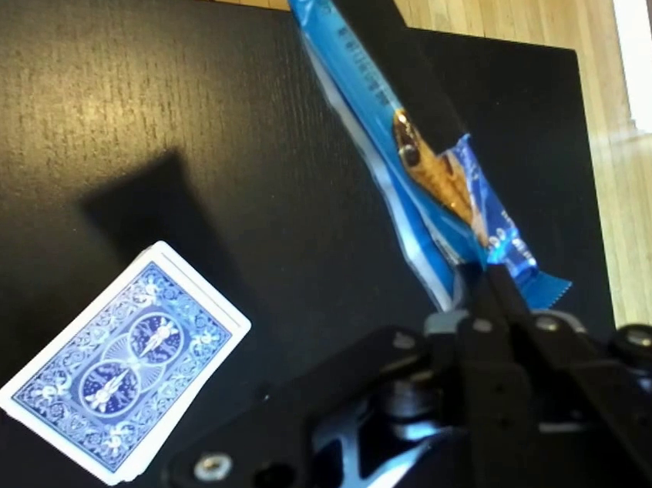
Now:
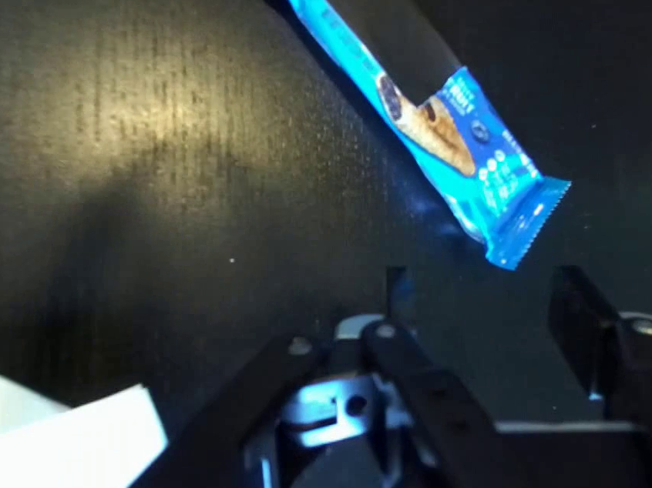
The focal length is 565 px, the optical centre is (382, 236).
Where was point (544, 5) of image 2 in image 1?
[509, 146]
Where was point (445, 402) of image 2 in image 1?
on the gripper
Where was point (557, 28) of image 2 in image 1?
[517, 158]
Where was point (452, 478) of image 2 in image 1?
on the gripper
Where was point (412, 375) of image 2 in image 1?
on the gripper
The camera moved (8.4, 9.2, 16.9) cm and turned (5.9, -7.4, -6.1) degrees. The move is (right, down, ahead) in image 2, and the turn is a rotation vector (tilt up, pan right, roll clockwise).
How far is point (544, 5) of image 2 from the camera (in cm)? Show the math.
Same point in image 1: (509, 146)
Lens distortion: small
With the camera's turn undone = (509, 146) rotated by (-5.9, 7.4, 6.1) degrees = (593, 221)
Shift in y = 221 - 5 = 216 px
Pixels from centre = 221 - 236 = -15 px
Depth = (focal length × move down - pixels from centre × move ahead) / shift = (565 × 9.2 - (-15) × 16.9) / 216 = (5198 - (-253.5)) / 216 = 5451.5 / 216 = 25.2 cm
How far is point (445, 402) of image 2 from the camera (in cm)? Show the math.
Same point in image 1: it moves with the camera, so can't triangulate
Estimated depth ≈ 9.3 cm
